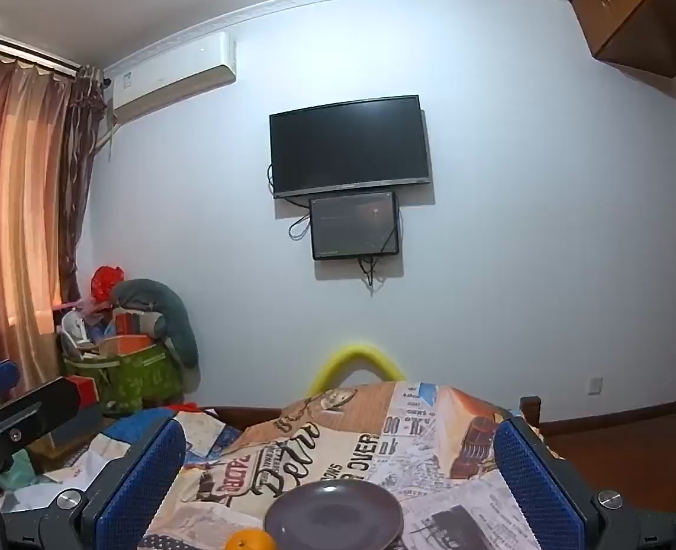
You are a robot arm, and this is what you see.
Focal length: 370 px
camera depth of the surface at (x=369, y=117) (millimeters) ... 1601
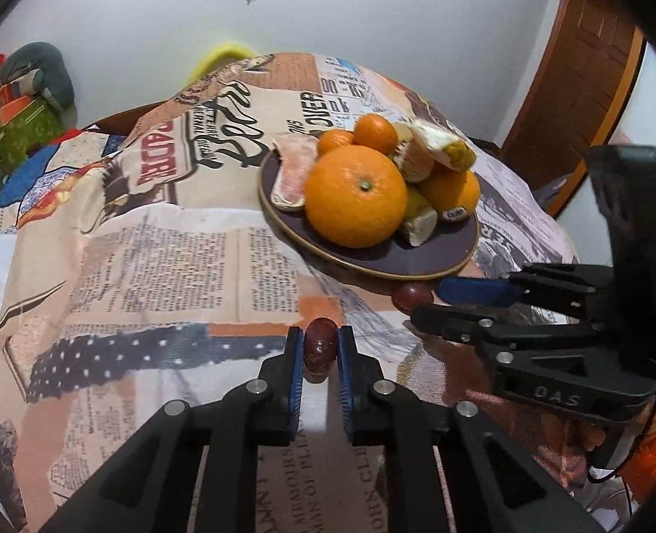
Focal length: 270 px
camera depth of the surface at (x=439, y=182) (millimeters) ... 191
